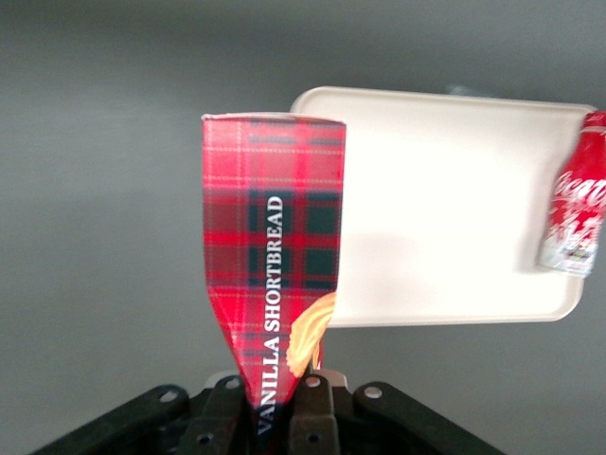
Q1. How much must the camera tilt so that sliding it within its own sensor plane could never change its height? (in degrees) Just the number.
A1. 11

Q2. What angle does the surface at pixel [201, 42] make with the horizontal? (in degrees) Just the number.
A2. 0

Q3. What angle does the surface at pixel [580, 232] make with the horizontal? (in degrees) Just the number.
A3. 26

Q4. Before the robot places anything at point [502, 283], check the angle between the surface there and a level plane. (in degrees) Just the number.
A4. 1

